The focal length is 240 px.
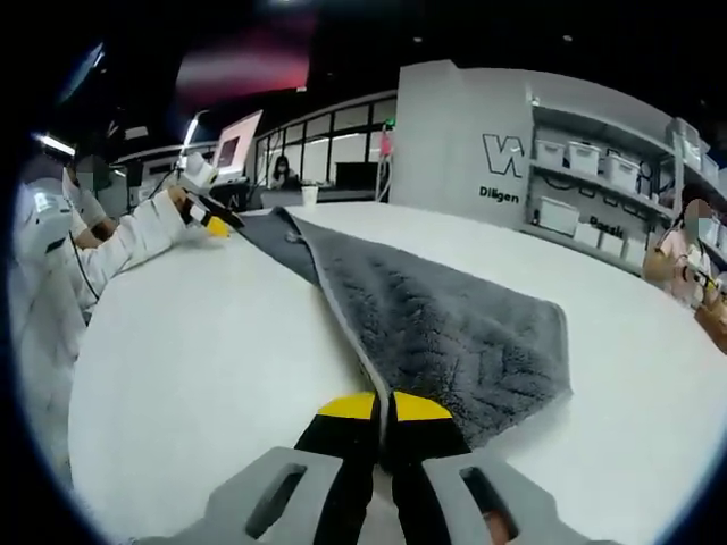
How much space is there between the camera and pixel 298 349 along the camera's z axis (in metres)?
0.166

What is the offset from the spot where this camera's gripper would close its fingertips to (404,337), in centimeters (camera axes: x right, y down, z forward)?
(0.8, -1.8, 3.3)

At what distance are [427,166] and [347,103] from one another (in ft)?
7.715

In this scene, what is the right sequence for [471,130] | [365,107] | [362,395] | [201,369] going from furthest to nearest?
1. [365,107]
2. [471,130]
3. [201,369]
4. [362,395]

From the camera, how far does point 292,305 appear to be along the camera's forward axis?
221 mm

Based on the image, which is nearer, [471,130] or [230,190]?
[230,190]

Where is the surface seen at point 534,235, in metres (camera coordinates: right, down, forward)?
(1.504, -0.455, 1.920)

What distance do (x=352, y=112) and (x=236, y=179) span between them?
13.775 ft

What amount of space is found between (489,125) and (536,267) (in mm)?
2558

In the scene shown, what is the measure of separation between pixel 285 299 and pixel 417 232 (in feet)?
1.392

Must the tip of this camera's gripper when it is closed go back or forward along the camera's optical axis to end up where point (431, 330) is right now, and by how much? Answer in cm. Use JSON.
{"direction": "forward", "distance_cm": 3.4}

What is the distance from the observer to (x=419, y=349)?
151 mm

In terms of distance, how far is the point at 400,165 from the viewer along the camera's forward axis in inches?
109.97

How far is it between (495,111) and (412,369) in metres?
2.962

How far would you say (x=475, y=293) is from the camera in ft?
0.781

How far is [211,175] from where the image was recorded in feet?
1.191

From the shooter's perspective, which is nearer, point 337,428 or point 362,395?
point 337,428

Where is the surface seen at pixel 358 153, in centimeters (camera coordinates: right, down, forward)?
(-34.1, -234.1, 390.3)

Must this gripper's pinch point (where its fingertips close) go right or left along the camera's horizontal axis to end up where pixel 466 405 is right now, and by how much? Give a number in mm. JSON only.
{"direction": "right", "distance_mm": 39}

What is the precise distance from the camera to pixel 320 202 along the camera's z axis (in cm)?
256.1

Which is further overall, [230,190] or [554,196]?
[554,196]

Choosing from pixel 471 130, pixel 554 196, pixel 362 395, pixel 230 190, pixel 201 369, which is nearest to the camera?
pixel 362 395

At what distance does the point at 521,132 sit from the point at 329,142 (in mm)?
3668

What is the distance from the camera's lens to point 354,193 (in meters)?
2.839

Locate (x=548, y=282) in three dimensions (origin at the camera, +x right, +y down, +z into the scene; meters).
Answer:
(0.297, -0.002, 0.343)

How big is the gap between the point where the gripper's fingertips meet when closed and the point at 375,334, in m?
0.045

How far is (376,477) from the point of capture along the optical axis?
8.2cm
